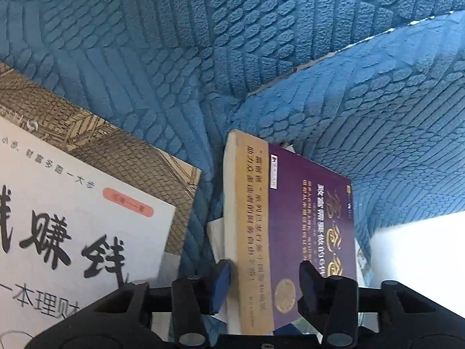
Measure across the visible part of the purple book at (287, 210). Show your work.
Physical span ≈ 14.6 cm
Endpoints: (284, 149), (294, 320)
Span in pixels = √((294 − 284)² + (320 − 149)²) = 171 px
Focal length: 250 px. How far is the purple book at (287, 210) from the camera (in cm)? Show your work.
Depth = focal length × physical span / span in pixels = 250 × 14.6 / 171 = 21.3 cm
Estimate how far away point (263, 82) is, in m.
0.167
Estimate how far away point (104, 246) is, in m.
0.104
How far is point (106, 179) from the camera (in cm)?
10.6
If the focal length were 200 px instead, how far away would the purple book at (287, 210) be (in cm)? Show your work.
Depth = focal length × physical span / span in pixels = 200 × 14.6 / 171 = 17.1 cm
